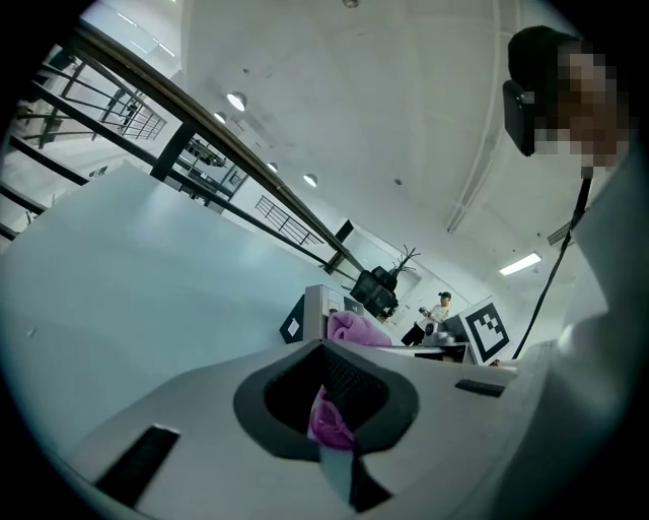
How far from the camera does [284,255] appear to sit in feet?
2.217

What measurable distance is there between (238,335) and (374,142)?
11.733 ft

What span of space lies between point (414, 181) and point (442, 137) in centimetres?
118.5

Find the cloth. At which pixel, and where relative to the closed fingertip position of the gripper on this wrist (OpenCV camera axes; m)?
(358, 328), offset (0.035, 0.034, 0.068)

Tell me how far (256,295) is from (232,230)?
30.4cm

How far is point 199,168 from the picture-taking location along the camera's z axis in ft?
13.507

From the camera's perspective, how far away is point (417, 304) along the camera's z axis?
3.419 metres

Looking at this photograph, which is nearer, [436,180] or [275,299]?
[275,299]

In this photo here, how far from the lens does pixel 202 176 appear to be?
4.283 meters

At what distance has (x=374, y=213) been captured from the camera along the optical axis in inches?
159.56

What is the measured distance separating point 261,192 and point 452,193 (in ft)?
20.385

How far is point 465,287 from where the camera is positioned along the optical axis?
2.839m

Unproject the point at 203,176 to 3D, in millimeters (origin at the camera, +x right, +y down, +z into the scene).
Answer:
(-4383, -2995, 4322)

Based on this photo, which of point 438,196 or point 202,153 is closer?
point 438,196

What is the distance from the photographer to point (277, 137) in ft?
13.323

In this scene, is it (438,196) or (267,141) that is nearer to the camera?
(438,196)

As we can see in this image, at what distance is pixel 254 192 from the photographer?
5623 millimetres

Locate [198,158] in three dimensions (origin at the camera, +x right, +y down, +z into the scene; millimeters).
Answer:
(-4465, -3542, 3949)
